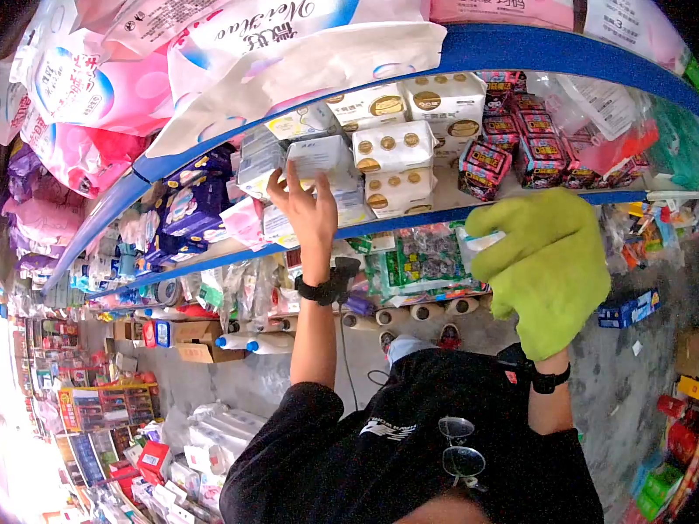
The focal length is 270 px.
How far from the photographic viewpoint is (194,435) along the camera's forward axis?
1175 millimetres

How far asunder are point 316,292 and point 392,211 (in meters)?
0.201

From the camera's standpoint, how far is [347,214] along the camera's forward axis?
46.4 centimetres

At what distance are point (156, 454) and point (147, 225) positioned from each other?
54.85 inches

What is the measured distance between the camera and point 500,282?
319mm

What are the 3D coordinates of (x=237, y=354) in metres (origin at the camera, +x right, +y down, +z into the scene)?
(-0.707, 0.577, 1.509)

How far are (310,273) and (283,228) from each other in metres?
0.144

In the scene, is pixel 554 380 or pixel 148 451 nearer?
pixel 554 380

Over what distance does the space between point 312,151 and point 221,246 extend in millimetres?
379

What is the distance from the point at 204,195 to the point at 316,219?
1.017 feet

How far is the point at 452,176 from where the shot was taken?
454mm

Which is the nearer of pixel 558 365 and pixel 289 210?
pixel 558 365

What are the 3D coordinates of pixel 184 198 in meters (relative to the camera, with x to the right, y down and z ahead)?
(-0.366, -0.145, 0.504)

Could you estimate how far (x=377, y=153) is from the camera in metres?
0.354

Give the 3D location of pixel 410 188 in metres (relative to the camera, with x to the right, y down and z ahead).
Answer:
(0.098, -0.119, 0.414)

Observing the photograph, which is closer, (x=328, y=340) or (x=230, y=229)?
(x=328, y=340)

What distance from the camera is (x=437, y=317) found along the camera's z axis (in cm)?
128.7

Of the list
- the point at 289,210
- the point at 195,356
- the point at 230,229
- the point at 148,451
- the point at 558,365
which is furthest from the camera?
the point at 195,356

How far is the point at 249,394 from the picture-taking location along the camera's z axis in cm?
160.4

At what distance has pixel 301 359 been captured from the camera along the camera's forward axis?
15.51 inches

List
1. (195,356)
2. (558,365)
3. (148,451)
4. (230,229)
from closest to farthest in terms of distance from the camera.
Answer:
(558,365) → (230,229) → (148,451) → (195,356)

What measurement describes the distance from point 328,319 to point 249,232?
256mm

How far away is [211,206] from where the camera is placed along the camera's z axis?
1.676ft
